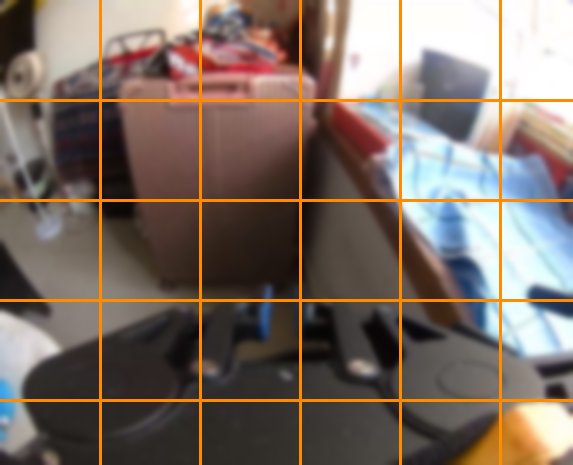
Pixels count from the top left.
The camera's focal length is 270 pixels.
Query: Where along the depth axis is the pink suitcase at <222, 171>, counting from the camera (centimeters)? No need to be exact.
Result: 66 cm
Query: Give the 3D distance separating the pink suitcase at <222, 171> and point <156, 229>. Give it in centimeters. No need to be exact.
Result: 30 cm
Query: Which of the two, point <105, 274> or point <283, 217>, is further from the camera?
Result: point <105, 274>
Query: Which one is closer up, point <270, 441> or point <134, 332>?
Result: point <270, 441>
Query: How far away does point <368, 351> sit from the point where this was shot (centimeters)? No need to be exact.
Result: 7 cm
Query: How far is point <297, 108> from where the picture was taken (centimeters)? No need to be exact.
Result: 57 cm
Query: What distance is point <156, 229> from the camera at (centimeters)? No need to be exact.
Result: 76 cm
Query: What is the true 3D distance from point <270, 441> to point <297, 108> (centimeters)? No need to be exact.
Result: 62 cm
